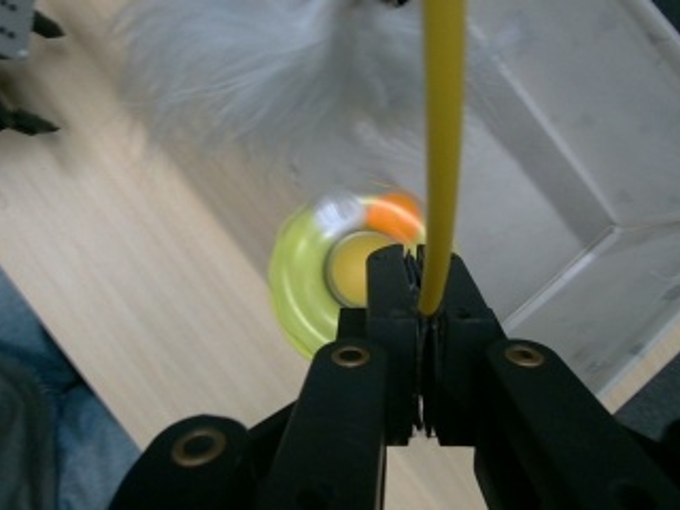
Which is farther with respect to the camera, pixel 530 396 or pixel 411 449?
pixel 411 449

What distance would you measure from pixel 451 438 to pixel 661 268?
378 mm

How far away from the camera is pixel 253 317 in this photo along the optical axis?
473mm

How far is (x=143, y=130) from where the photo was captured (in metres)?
0.484

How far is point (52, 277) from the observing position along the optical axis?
464 millimetres

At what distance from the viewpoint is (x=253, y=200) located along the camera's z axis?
48.4 centimetres

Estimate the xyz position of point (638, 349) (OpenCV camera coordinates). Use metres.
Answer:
(0.202, 0.064, 0.298)

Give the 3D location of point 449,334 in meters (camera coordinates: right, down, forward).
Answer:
(0.019, 0.014, 0.079)

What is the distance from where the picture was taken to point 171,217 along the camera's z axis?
47.6 centimetres

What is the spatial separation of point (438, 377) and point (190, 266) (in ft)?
1.399

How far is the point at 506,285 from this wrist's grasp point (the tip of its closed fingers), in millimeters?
411

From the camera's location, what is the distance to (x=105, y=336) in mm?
462

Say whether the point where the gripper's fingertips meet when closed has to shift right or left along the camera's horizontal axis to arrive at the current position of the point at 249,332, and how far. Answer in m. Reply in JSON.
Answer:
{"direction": "left", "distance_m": 0.106}

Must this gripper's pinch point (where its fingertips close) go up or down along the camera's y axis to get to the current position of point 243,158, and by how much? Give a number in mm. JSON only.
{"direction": "up", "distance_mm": 107}

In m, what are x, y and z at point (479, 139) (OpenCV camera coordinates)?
(0.154, -0.128, 0.500)

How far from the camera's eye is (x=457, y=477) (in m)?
0.472

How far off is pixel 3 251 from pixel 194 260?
0.179 m

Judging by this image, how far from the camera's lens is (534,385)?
0.064 m

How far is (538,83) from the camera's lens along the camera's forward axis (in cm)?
48.6

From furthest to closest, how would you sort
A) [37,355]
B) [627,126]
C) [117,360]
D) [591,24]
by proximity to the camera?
1. [37,355]
2. [117,360]
3. [627,126]
4. [591,24]

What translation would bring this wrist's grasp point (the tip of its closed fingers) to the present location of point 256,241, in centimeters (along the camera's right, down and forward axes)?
(-10.1, -2.1, 36.9)

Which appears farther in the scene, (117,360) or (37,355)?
(37,355)

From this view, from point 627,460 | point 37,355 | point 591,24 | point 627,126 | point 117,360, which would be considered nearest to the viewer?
point 627,460

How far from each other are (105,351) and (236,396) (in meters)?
0.134

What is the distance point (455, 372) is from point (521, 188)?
466mm

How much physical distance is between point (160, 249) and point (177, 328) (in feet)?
0.263

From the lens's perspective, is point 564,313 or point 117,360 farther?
point 117,360
